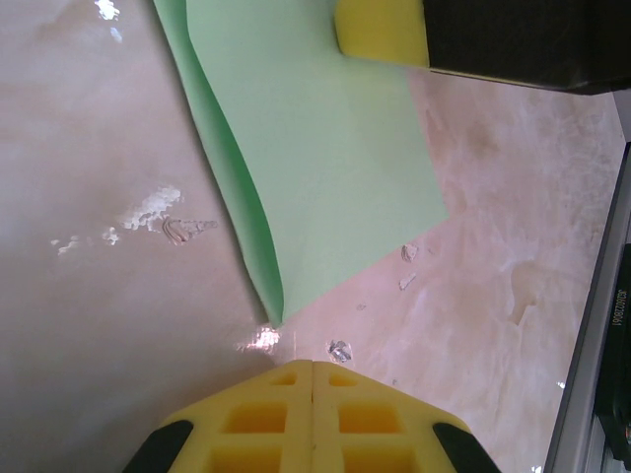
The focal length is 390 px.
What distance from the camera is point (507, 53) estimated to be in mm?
81

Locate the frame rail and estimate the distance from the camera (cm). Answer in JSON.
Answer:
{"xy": [595, 374], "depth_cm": 26.1}

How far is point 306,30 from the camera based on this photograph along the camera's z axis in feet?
0.379

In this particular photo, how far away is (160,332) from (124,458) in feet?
0.078

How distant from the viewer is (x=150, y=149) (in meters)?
0.082

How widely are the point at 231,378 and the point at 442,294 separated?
9.2 cm

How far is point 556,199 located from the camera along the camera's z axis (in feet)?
0.821

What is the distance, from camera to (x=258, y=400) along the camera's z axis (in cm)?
7.1

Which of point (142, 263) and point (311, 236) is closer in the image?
point (142, 263)

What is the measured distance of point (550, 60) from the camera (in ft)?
0.261

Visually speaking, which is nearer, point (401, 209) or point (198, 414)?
point (198, 414)

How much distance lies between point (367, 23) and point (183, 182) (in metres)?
0.064

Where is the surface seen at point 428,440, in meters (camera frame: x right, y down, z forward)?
(0.018, 0.030, 0.058)

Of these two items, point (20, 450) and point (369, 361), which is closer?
point (20, 450)

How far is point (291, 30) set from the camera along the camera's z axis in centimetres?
11.2

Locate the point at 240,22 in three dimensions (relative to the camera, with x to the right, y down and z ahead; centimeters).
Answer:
(-1.8, -5.7, 10.0)

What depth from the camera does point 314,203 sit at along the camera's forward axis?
0.363ft

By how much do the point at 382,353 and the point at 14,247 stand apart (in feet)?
0.325
